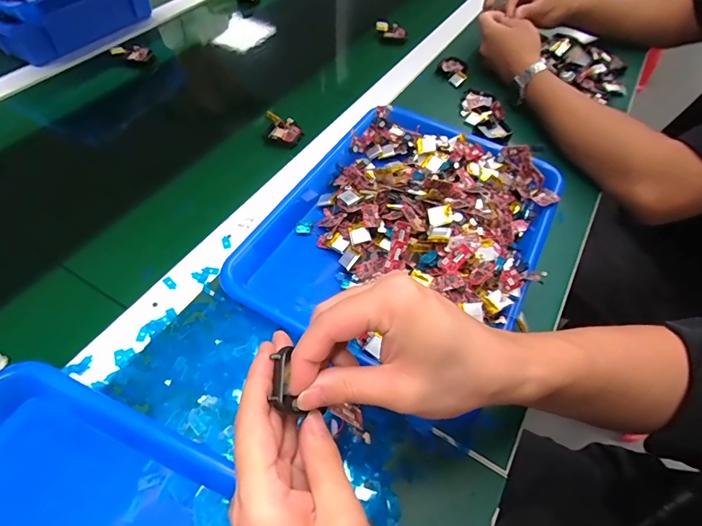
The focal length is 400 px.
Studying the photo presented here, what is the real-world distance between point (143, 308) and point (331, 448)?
0.235 metres

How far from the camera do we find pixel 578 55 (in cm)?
63.6

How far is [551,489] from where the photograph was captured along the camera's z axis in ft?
1.366

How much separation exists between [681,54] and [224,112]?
1177 mm

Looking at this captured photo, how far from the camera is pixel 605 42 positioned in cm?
65.8

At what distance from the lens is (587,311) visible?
0.691 metres

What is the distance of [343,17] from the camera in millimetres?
1178

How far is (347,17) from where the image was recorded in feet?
3.865

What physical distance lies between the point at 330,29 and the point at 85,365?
46.67 inches

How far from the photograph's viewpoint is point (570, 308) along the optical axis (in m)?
0.699

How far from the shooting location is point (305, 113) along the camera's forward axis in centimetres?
140.2

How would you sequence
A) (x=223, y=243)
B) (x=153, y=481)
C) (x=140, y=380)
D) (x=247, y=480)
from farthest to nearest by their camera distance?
(x=223, y=243) > (x=140, y=380) > (x=153, y=481) > (x=247, y=480)

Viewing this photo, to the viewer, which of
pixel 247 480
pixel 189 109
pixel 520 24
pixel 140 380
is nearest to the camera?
pixel 247 480

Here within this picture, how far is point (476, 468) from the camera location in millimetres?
306

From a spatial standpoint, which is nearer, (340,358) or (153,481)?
(340,358)

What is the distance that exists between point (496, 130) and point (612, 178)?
15.4 cm

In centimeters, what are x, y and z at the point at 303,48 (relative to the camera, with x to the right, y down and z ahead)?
(-14.6, -66.2, 124.9)

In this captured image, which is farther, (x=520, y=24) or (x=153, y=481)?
(x=520, y=24)

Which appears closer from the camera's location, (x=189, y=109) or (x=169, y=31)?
(x=169, y=31)

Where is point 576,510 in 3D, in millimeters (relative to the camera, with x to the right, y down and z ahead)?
(222, 244, 398)

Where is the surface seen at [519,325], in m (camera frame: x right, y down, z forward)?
(0.144, 0.053, 0.347)

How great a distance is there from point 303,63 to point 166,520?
129.6cm

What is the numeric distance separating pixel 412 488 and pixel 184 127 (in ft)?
4.114
